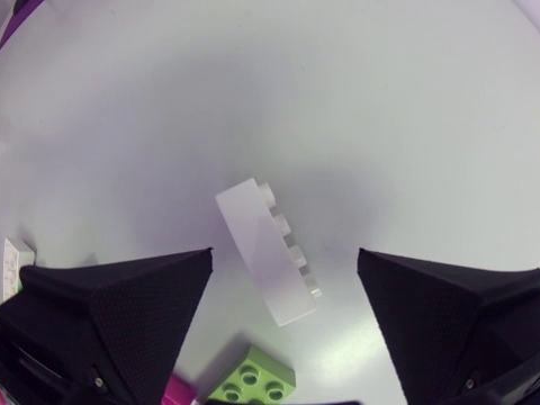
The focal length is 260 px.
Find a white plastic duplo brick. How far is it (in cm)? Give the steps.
Location: (259, 230)
Edge pixels: (236, 184), (302, 316)
Size in the image = sqrt((302 - 236)^2 + (316 - 184)^2) = 148 px
Physical size: about 6.3 cm
Distance = focal length * physical size / size in the image = 260 * 6.3 / 148 = 11.1 cm
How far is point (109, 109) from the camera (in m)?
0.151
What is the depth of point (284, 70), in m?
0.155
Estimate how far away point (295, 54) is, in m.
0.158
